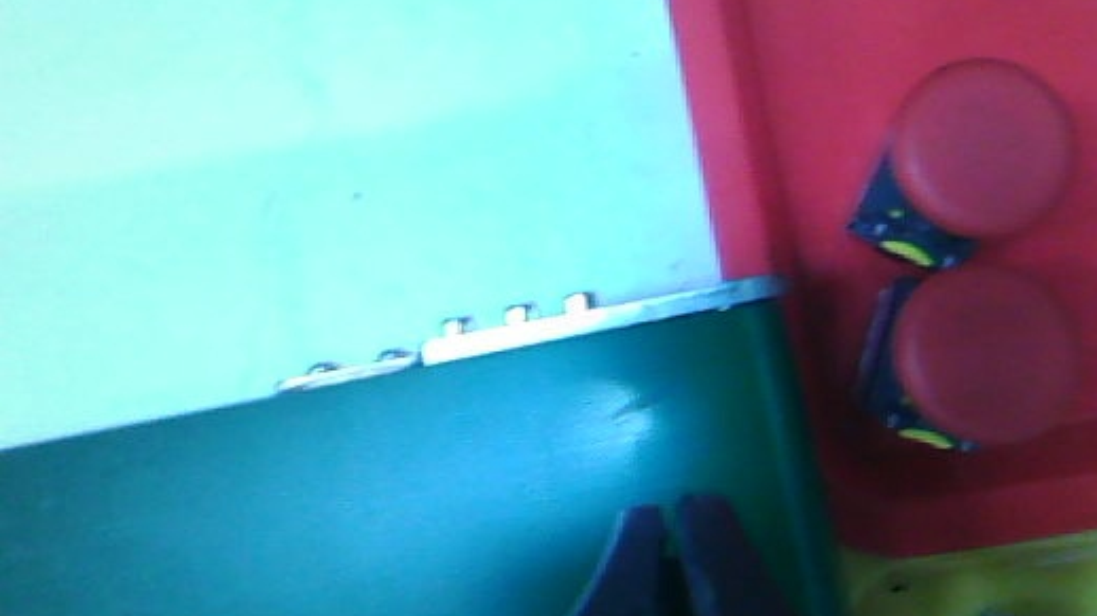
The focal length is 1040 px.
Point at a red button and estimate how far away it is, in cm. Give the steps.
Location: (983, 140)
Edges: (919, 84), (1046, 211)
Apparent span = √((1046 − 919)² + (211 − 84)²) = 180 px
Actual span ≈ 3.7 cm
Depth = focal length × actual span / apparent span = 1040 × 3.7 / 180 = 21.4 cm
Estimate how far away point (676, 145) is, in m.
0.30
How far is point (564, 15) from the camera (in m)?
0.30
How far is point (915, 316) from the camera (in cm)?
21.6
